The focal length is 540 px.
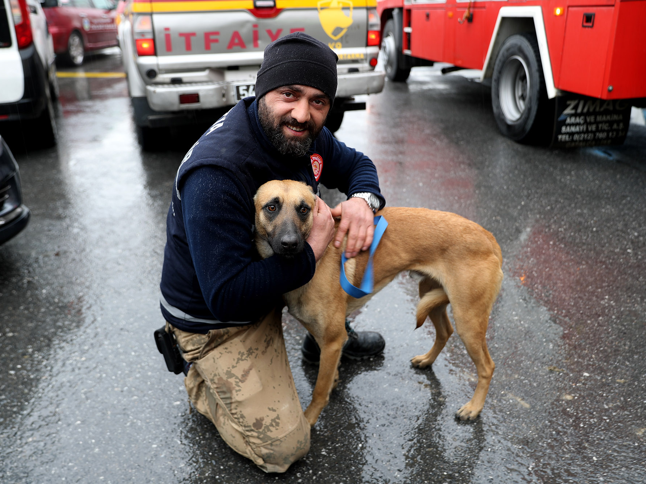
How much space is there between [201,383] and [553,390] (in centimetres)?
171

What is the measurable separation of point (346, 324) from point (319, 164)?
927 millimetres

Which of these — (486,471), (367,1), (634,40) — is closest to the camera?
(486,471)

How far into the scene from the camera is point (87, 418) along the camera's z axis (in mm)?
2537

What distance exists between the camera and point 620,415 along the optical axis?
2515 mm

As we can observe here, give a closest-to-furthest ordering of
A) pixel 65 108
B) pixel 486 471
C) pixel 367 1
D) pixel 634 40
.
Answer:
pixel 486 471 < pixel 634 40 < pixel 367 1 < pixel 65 108

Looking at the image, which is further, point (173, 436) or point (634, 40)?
point (634, 40)

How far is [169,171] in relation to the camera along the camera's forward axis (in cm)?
594

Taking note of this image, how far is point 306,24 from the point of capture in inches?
222

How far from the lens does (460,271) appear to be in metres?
2.41

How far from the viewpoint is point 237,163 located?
208 centimetres

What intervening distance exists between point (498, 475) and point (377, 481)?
50cm

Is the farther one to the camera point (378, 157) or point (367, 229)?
point (378, 157)

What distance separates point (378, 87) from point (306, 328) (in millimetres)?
4197

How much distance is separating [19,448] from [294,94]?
1.94 m

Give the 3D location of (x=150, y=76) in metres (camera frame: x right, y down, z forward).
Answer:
(-1.70, -1.64, 5.34)

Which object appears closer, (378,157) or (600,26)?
(600,26)

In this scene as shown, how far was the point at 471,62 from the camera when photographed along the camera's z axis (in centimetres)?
746

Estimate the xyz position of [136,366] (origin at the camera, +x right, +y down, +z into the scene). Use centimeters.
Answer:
(-101, 67, 291)

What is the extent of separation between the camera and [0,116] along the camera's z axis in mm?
5665

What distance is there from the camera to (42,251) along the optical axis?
414 cm

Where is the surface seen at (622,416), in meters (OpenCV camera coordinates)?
(1.38, 0.80, 2.51)

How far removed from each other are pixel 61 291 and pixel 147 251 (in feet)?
2.36
